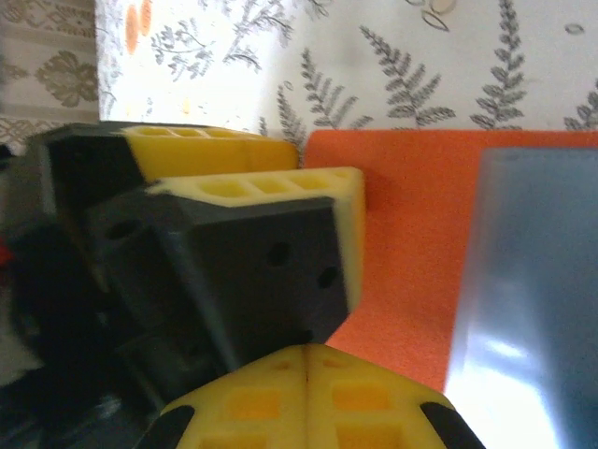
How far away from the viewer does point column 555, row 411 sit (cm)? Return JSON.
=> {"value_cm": 8.2}
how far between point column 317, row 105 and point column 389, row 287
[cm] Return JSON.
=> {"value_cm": 7.1}
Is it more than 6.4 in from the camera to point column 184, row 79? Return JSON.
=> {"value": true}
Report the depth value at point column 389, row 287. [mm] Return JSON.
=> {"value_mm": 115}
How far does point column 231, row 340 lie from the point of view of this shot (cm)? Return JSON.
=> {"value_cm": 7.6}
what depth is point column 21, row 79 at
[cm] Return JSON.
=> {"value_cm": 44.2}
